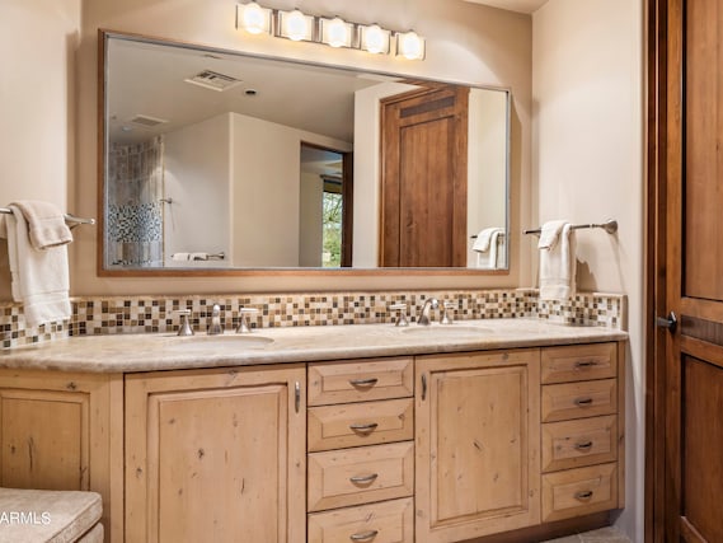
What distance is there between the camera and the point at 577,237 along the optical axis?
2340 millimetres

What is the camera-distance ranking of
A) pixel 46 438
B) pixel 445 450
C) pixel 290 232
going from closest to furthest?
1. pixel 46 438
2. pixel 445 450
3. pixel 290 232

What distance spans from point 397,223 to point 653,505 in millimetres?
1579

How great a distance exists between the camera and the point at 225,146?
213 centimetres

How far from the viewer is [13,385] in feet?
5.01

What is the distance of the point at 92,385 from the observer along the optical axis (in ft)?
4.85

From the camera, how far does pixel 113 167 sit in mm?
1990

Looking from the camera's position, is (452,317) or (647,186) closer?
(647,186)

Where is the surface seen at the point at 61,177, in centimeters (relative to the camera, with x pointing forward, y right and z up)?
(189, -113, 35)

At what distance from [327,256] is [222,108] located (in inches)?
30.5

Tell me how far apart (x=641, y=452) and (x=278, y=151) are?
197 cm

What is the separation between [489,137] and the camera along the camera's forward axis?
256cm

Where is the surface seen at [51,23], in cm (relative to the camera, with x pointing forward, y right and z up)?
(182, -112, 90)

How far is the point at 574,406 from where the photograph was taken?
2.01 m

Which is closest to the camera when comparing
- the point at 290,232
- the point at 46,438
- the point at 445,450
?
the point at 46,438

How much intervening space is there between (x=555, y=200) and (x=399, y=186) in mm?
788

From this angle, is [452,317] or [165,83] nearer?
[165,83]

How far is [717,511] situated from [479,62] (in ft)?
7.04

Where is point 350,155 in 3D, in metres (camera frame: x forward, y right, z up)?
(2.32, -0.05, 0.54)

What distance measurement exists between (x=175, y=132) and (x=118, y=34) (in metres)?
0.42

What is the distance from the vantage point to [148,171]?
2026 millimetres

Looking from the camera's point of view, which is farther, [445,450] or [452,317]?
[452,317]

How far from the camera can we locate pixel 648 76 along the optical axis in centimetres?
196
